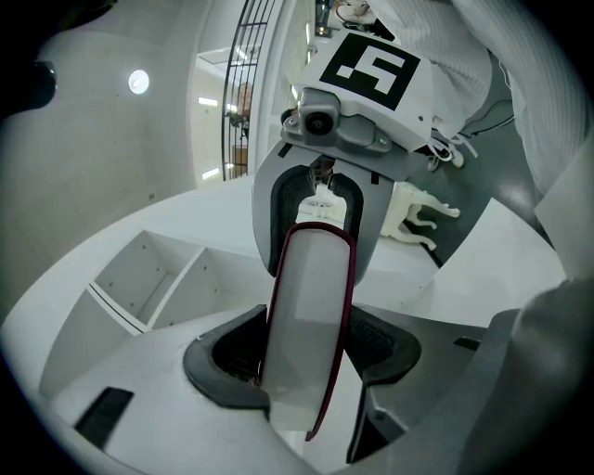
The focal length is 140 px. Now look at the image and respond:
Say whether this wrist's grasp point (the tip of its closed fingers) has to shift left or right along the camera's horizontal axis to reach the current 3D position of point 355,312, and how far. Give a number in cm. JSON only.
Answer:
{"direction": "right", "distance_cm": 2.3}

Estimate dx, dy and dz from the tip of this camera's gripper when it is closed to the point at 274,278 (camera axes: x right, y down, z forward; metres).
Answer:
(-0.089, 0.080, 0.322)

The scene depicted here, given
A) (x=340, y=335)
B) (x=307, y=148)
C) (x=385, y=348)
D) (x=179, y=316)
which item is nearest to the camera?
(x=385, y=348)

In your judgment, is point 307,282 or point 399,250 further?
point 399,250

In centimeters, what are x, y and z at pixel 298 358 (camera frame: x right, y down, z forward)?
(-0.1, 6.5, 6.1)

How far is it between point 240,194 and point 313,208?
2.347 feet

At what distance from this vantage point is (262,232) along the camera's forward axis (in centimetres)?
10.9

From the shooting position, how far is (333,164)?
4.10 inches

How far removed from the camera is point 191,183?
3.319 metres

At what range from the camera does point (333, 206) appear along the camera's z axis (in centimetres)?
122.6

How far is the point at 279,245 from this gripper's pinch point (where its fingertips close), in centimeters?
5.2

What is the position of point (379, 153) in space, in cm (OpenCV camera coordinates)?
(5.6, -5.9, 8.4)

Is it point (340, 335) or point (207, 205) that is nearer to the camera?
point (340, 335)

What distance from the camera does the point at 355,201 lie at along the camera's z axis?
106mm

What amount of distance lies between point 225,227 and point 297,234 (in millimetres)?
888

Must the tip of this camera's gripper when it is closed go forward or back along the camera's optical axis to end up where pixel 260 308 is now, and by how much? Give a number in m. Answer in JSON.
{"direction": "back", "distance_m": 0.029}

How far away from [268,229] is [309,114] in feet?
0.275

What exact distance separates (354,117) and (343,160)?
0.032 metres

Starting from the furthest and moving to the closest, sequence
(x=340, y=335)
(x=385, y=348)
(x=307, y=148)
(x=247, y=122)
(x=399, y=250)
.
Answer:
1. (x=247, y=122)
2. (x=399, y=250)
3. (x=307, y=148)
4. (x=340, y=335)
5. (x=385, y=348)

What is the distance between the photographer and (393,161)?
0.282ft

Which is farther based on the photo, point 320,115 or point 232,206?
point 232,206

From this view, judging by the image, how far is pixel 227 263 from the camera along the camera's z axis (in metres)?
0.406

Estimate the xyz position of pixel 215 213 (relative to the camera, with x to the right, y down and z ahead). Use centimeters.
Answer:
(-62.1, -17.1, 94.2)

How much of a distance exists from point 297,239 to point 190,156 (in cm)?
453.0

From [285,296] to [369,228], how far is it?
0.074 metres

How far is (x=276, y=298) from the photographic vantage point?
7.6cm

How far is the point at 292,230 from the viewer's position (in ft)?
0.310
